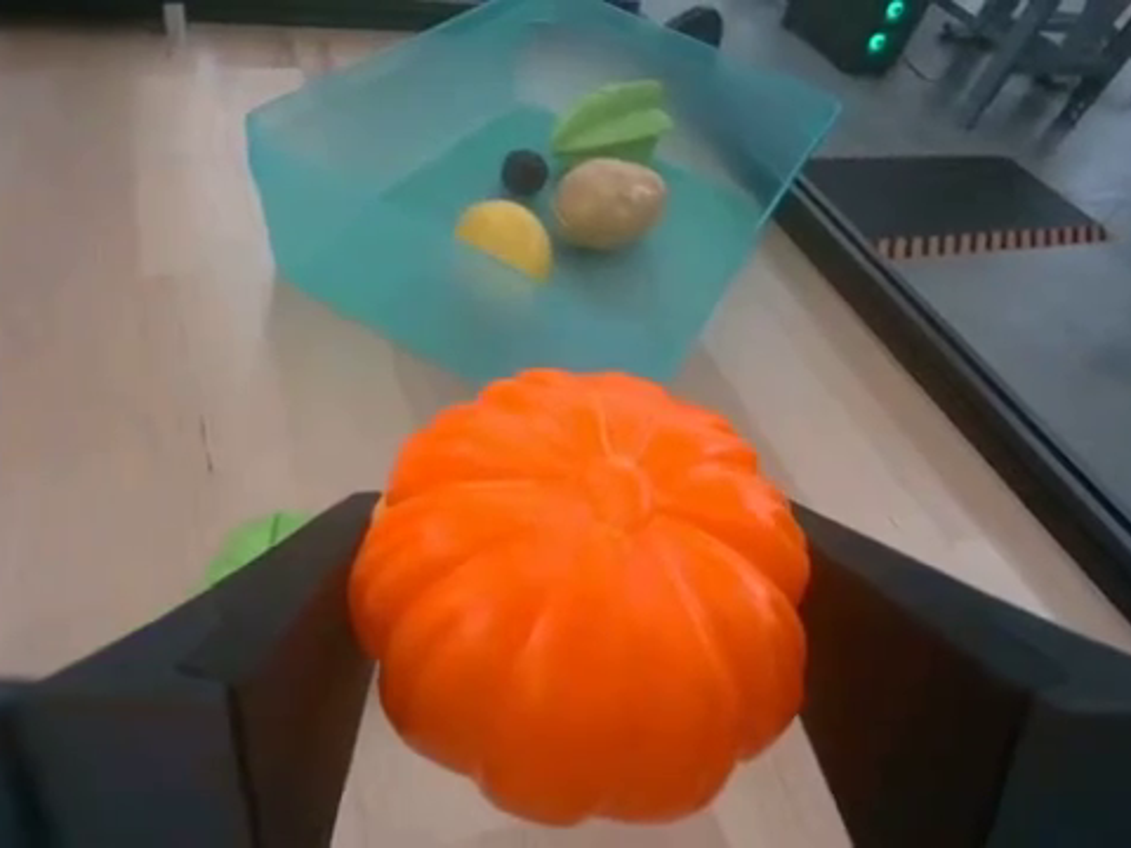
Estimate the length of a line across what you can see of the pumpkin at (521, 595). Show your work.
Real size ≈ 4.9 cm
Endpoints: (349, 589), (799, 607)
Size in the image = √((799 − 349)² + (607 − 589)²) = 450 px
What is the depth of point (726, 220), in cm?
42.0
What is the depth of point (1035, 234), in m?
2.234
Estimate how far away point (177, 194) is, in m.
0.356
